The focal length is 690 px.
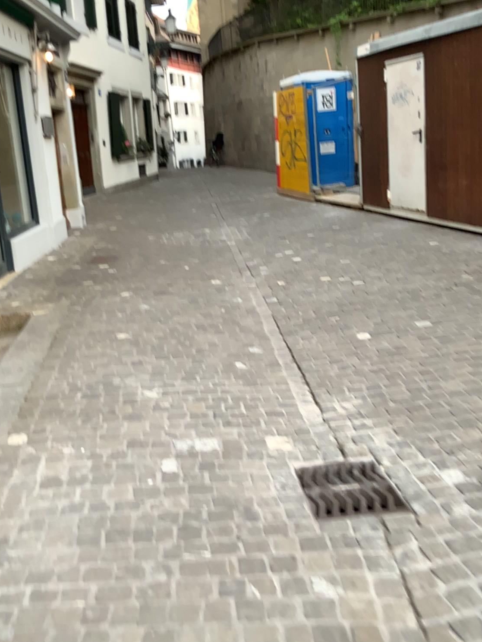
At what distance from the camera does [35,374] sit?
430 centimetres

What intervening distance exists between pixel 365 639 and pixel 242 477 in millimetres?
1068

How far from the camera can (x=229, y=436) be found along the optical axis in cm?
341

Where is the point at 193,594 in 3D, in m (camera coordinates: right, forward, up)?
(-0.15, 2.20, -0.87)

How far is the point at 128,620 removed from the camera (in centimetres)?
208

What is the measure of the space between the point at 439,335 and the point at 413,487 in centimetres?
204

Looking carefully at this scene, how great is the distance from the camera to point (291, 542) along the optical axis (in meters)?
2.49

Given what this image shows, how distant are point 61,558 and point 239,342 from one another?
2620 mm

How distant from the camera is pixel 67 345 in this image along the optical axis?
15.9 feet

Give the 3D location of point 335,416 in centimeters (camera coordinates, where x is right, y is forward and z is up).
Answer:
(50, 363, -50)

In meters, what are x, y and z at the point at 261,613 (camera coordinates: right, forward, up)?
(0.06, 2.12, -0.89)

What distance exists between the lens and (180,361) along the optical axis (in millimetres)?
4468

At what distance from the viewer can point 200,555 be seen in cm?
240

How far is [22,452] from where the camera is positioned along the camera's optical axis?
3212 millimetres

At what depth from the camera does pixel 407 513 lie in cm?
267
